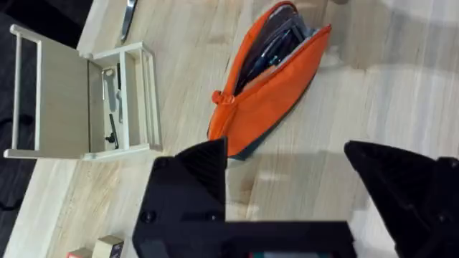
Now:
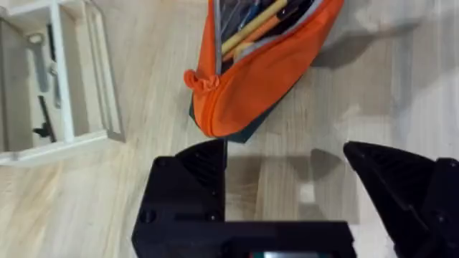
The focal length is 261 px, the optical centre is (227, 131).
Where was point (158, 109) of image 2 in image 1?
[186, 129]
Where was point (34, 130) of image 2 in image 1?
[106, 138]
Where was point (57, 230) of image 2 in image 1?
[115, 206]
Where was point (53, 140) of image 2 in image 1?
[117, 145]
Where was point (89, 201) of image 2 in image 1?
[136, 189]
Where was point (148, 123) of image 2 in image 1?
[178, 139]
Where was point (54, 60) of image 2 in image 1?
[119, 88]
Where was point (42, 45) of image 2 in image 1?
[113, 77]
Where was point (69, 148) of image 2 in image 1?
[125, 153]
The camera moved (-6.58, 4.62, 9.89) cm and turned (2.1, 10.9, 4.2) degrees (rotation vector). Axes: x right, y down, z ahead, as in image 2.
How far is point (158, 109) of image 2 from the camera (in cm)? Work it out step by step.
In image 1: (186, 129)
Lens distortion: small
With the camera's turn undone = (186, 129) rotated by (-2.1, -10.9, -4.2) degrees = (133, 144)
Shift in y = 144 - 109 = 35 px
Pixels from centre = 144 - 131 = 13 px
Depth = (focal length * move down - pixels from centre * move ahead) / shift = (261 * 4.62 - 13 * 9.89) / 35 = (1205.82 - 128.57) / 35 = 1077.25 / 35 = 30.8 cm
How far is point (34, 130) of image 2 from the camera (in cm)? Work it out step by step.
In image 1: (106, 138)
Lens distortion: small
With the camera's turn undone = (106, 138) rotated by (-2.1, -10.9, -4.2) degrees = (40, 161)
Shift in y = 161 - 130 = 31 px
Pixels from centre = 161 - 131 = 30 px
Depth = (focal length * move down - pixels from centre * move ahead) / shift = (261 * 4.62 - 30 * 9.89) / 31 = (1205.82 - 296.7) / 31 = 909.12 / 31 = 29.3 cm
